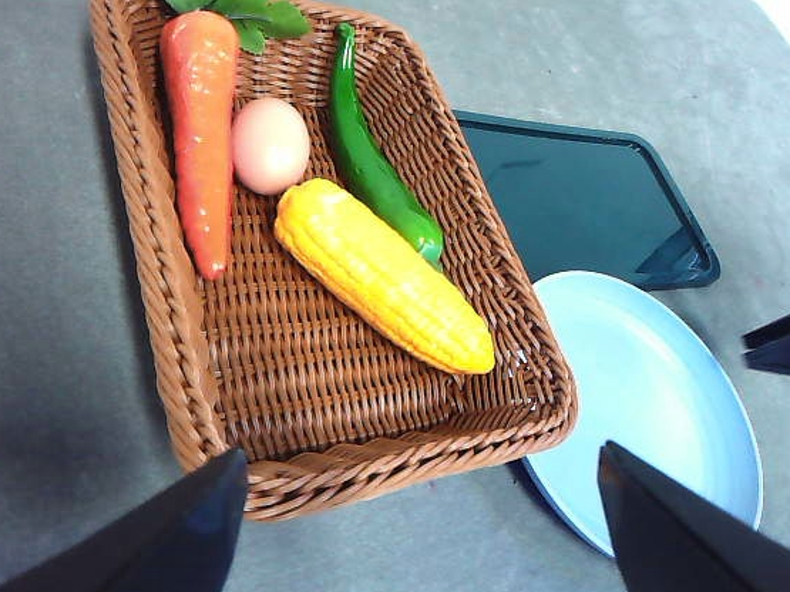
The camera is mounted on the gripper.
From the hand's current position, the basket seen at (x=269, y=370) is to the left.
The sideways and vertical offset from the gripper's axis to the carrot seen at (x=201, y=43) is 11.3 cm left and 8.1 cm up.
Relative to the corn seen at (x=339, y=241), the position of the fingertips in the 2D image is lower.
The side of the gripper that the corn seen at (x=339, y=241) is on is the left.
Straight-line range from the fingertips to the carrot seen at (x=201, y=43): 28.3 cm.
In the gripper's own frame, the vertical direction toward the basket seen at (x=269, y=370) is down.
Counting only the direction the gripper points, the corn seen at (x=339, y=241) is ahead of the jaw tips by 20.5 cm.
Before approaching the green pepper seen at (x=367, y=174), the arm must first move 3.5 cm left and 1.1 cm up.
